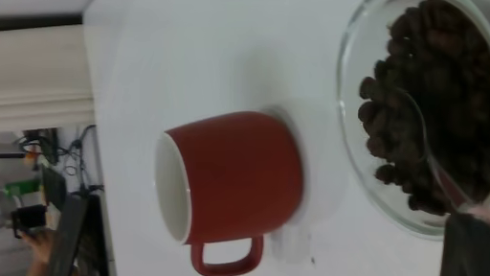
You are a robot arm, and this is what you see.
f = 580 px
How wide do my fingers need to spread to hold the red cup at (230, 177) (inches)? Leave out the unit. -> 4.3
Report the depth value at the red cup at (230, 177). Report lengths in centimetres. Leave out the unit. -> 38.7
